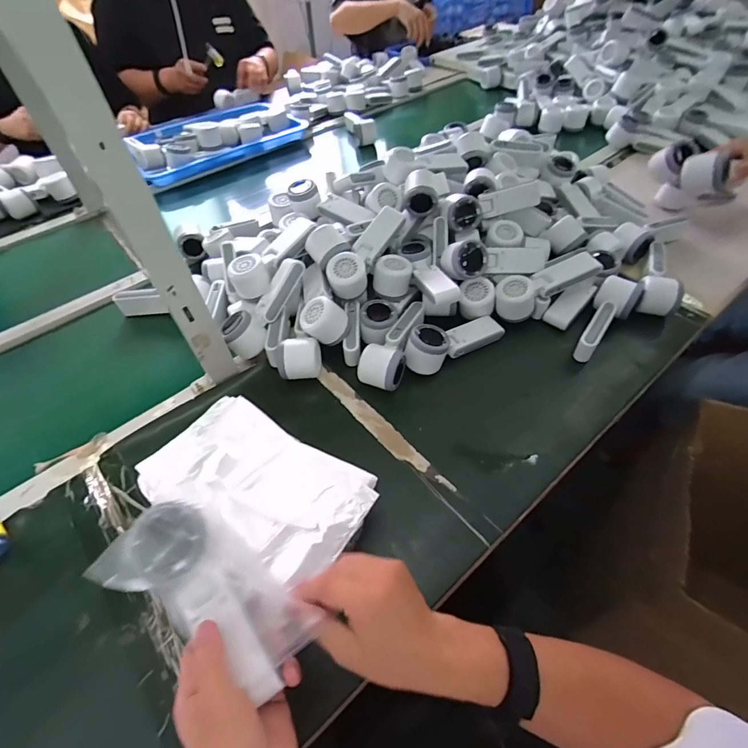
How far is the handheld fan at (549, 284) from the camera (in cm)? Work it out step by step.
Endpoints: (495, 307), (602, 270)
True size ≈ 18.1 cm
Size in the image = √((602 − 495)² + (307 − 270)²) = 113 px
Focal length ≈ 410 px
Distance from the camera = focal length × true size / size in the image = 410 × 18.1 / 113 = 65.7 cm
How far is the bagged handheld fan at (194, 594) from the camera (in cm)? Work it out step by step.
Endpoints: (103, 552), (284, 688)
True size ≈ 17.9 cm
Size in the image = √((284 − 103)² + (688 − 552)²) = 226 px
Distance from the camera = focal length × true size / size in the image = 410 × 17.9 / 226 = 32.5 cm
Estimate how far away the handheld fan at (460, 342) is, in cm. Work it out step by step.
Endpoints: (405, 364), (492, 318)
True size ≈ 14.7 cm
Size in the image = √((492 − 405)² + (364 − 318)²) = 98 px
Distance from the camera = focal length × true size / size in the image = 410 × 14.7 / 98 = 61.5 cm
